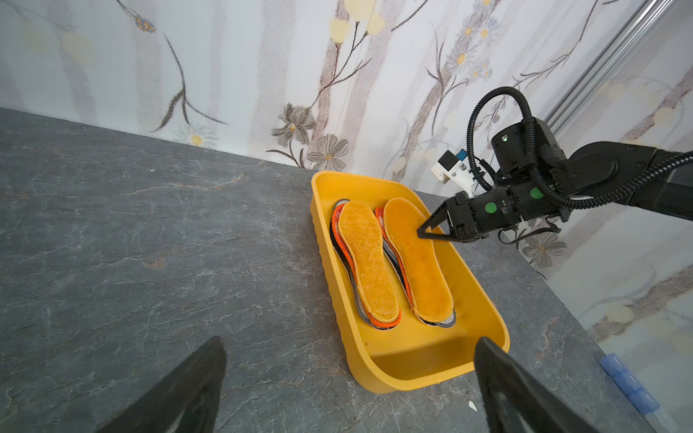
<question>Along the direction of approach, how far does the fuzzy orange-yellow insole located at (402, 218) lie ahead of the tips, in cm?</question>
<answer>approximately 34.9 cm</answer>
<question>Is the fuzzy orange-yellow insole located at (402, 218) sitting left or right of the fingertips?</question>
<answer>right</answer>
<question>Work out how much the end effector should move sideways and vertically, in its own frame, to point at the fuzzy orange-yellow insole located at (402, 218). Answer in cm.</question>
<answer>9.7 cm to the right / 13.1 cm down</answer>
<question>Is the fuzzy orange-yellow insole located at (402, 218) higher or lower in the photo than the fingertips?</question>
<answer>higher</answer>
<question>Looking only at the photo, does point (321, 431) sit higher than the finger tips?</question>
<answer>no</answer>
